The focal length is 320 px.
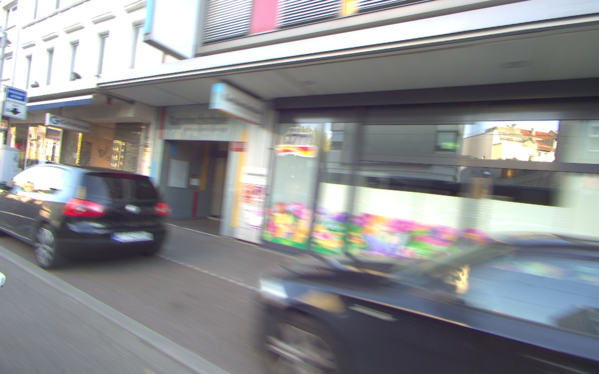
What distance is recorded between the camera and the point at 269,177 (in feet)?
24.5

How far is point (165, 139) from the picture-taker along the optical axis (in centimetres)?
957

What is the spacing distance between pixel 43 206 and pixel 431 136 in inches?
278

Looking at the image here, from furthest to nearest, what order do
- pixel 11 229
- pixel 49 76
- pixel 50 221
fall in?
pixel 49 76 > pixel 11 229 > pixel 50 221

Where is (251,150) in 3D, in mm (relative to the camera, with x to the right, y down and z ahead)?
(-1184, -876, 7808)

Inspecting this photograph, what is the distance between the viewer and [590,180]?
459 cm

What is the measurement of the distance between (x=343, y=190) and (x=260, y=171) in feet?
7.15

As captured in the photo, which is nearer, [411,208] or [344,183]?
[411,208]

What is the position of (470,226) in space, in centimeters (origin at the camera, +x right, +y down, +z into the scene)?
(285, 62, 521)

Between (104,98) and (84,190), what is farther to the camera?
(104,98)

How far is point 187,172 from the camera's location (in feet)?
34.2

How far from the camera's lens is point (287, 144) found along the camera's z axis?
7.28 m

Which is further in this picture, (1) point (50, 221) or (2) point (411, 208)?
(2) point (411, 208)

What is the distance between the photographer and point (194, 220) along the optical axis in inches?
425

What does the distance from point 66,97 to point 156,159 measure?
3518 mm

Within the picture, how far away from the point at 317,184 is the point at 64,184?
436 centimetres

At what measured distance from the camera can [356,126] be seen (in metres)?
7.07

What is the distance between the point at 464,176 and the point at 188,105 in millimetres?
7863

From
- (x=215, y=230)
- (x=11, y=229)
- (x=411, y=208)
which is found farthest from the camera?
(x=215, y=230)

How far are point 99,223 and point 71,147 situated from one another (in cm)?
1153

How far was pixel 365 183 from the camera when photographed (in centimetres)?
819

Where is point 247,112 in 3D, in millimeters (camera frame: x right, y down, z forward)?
(-1166, -1596, 7104)

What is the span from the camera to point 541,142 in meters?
6.27
